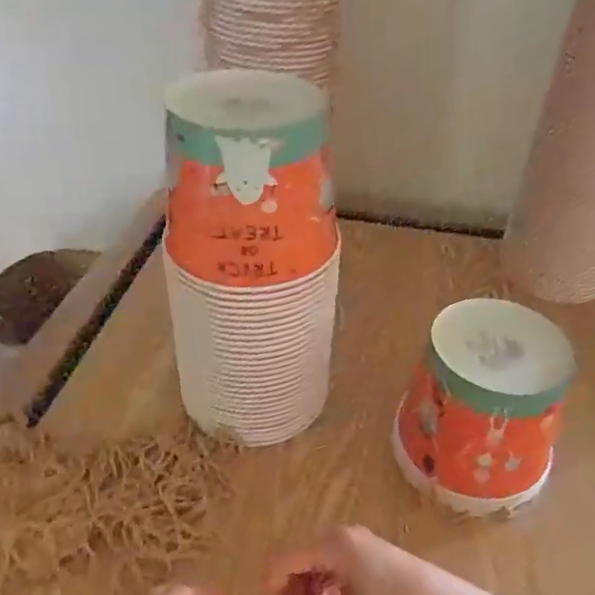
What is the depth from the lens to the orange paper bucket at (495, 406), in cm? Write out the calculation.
Edges: (529, 307), (448, 507)
Physical size across the view ≈ 21.2 cm
Apparent size = √((529 − 448)² + (507 − 307)²) = 216 px
Focal length ≈ 580 px
Depth = focal length × physical size ÷ apparent size = 580 × 21.2 ÷ 216 = 56.9 cm
